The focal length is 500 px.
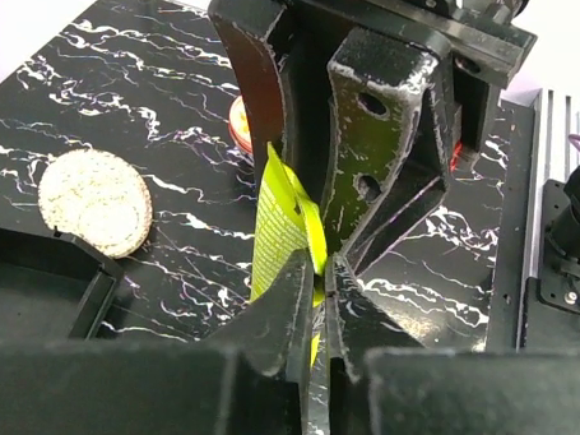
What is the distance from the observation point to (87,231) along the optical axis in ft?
1.882

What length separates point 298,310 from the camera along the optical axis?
103mm

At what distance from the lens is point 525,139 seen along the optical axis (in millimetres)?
740

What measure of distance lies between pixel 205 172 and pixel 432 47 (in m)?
0.558

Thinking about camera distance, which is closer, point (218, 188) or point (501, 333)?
point (501, 333)

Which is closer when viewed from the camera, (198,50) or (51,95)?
(51,95)

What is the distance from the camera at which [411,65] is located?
102mm

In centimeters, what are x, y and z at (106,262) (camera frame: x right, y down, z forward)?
(-18.1, 4.4, 50.7)

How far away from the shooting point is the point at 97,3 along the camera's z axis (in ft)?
2.705

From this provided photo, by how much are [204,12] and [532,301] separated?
2.213ft

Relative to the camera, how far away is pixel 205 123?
2.265ft

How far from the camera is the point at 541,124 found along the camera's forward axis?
29.60 inches

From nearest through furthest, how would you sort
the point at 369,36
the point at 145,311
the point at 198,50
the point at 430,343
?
the point at 430,343 → the point at 369,36 → the point at 145,311 → the point at 198,50

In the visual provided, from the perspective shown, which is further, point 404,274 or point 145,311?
point 404,274

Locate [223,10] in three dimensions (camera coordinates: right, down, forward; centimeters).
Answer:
(-1.6, -5.0, 11.9)

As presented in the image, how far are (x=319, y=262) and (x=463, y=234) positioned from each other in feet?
1.720

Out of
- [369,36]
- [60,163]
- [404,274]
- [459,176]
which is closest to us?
[369,36]

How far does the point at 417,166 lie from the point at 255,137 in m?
0.054

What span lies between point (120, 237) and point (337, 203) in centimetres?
47.1

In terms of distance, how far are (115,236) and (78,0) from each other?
0.446 metres

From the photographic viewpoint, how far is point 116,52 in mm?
757

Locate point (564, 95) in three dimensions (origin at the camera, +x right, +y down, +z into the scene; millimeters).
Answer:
(463, -207, 799)

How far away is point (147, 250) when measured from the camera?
1.878 feet
